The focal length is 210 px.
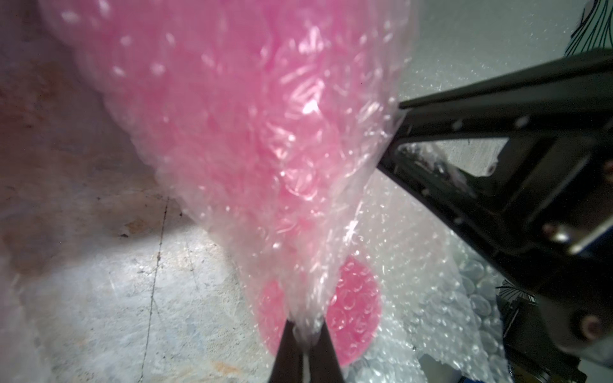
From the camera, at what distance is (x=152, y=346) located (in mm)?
127

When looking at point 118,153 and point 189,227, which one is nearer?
point 118,153

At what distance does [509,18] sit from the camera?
0.24 m

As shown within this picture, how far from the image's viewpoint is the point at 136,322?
0.12 meters

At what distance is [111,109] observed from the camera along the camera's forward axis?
91 millimetres

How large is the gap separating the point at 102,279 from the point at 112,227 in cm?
2.6

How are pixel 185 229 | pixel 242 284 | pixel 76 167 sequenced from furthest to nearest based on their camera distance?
pixel 242 284
pixel 185 229
pixel 76 167

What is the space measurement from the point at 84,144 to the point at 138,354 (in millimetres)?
112

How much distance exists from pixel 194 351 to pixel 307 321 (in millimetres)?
107

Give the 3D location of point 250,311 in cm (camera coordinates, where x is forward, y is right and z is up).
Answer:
(15.8, -3.8, -8.1)

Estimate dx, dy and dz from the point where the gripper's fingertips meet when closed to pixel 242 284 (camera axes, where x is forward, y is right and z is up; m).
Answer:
(0.053, -0.042, -0.008)

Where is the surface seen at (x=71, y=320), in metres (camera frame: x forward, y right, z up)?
(0.103, -0.112, -0.057)

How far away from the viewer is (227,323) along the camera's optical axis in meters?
0.15

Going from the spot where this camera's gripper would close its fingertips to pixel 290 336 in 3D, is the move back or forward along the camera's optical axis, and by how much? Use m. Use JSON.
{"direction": "back", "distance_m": 0.019}

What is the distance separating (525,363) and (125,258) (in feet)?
1.34

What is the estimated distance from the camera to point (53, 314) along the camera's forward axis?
99 millimetres

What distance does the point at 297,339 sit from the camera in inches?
2.97

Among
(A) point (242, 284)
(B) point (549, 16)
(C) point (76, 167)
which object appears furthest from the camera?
(B) point (549, 16)

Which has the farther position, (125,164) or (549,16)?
(549,16)

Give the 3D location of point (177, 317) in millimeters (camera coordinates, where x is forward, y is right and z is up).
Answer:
(130, -76, -70)

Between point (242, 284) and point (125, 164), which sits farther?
point (242, 284)

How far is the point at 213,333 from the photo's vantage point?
0.15 metres

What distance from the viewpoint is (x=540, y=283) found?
7.7 centimetres

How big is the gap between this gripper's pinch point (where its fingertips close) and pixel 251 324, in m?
0.09

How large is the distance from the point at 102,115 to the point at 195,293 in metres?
0.10

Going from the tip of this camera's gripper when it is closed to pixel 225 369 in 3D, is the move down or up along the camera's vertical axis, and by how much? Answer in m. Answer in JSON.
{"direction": "down", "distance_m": 0.071}

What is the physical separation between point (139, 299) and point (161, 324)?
21mm
